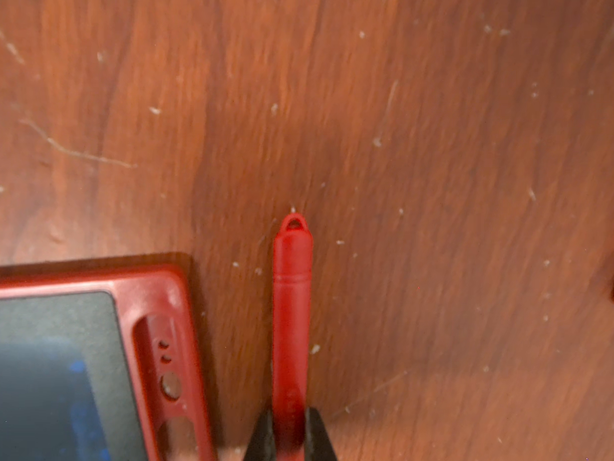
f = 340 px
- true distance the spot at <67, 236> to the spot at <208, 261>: 2.9 centimeters
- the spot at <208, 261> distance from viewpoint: 7.7 centimeters
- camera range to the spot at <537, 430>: 11.7 centimeters
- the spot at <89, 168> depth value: 6.6 centimeters
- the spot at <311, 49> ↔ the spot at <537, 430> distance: 13.4 centimeters
